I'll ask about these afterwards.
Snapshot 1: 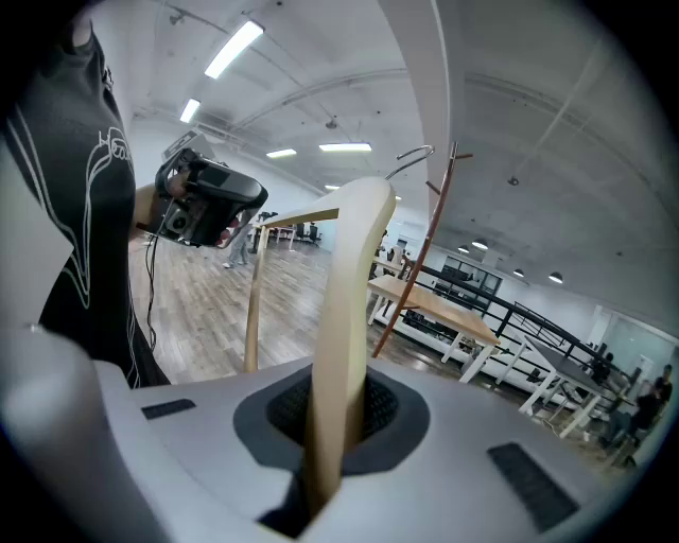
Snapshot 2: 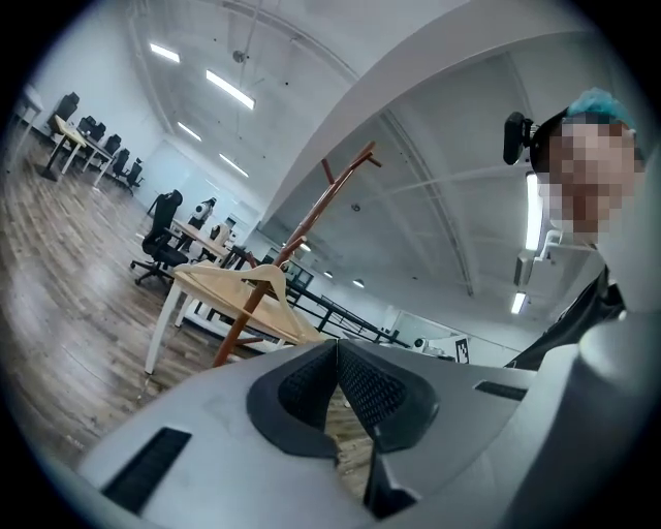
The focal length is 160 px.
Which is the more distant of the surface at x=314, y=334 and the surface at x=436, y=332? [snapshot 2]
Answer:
The surface at x=436, y=332
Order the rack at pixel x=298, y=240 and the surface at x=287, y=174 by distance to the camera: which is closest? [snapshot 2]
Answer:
The rack at pixel x=298, y=240
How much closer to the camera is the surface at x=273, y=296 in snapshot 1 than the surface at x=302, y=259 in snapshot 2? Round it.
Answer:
350 cm
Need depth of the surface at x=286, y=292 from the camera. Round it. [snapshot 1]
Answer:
About 237 cm
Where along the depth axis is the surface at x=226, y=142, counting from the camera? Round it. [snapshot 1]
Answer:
About 321 cm
